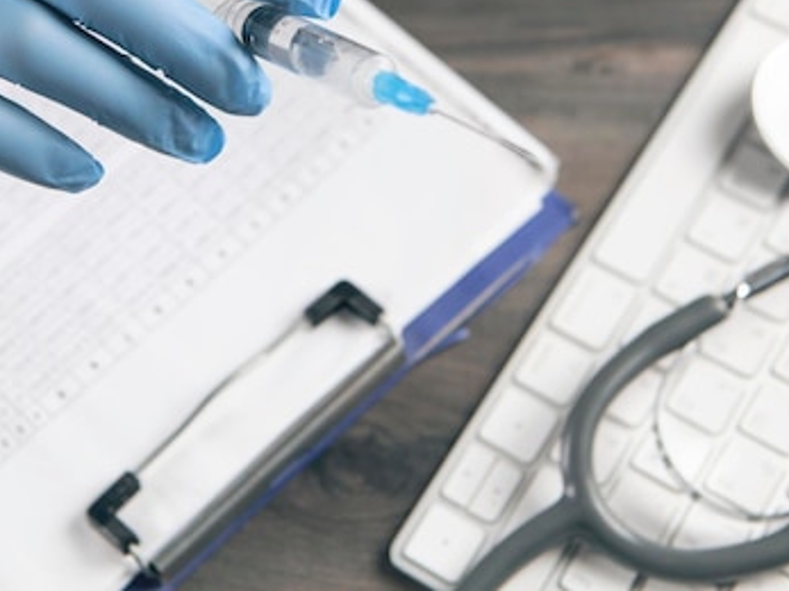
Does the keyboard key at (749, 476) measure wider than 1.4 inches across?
No

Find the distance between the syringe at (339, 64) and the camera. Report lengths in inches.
25

